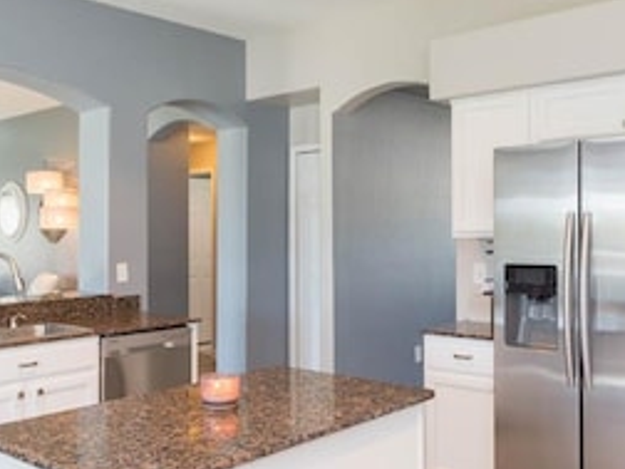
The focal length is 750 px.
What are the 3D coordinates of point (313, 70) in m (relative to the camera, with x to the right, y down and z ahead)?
(-0.01, -1.09, 5.00)

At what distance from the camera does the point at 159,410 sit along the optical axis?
2.10 metres

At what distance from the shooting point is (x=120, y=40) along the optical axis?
4.49 m

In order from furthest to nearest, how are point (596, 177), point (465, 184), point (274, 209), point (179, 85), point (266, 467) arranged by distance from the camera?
point (274, 209) → point (179, 85) → point (465, 184) → point (596, 177) → point (266, 467)

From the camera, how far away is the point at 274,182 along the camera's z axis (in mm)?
5796

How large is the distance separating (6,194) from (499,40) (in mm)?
5990

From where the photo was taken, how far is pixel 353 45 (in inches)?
189

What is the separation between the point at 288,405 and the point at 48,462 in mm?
737

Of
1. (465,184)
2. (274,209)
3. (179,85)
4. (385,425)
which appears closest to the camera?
(385,425)

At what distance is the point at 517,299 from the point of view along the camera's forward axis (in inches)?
133

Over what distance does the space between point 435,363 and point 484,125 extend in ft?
4.02

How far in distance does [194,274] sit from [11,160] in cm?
236

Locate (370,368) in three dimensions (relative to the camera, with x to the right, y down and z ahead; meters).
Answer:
(0.38, 0.92, 5.20)

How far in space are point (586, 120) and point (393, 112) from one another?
196cm

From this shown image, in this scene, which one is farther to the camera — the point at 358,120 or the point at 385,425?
the point at 358,120

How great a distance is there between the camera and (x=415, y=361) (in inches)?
222

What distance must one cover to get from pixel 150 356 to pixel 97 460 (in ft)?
7.98

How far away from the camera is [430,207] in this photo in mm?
5746

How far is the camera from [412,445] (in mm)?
2321

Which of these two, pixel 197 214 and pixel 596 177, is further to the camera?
pixel 197 214

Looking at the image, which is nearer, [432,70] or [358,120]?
[432,70]

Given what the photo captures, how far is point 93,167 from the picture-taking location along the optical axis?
454 cm

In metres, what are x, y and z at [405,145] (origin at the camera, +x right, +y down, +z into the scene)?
(0.65, -0.65, 5.50)
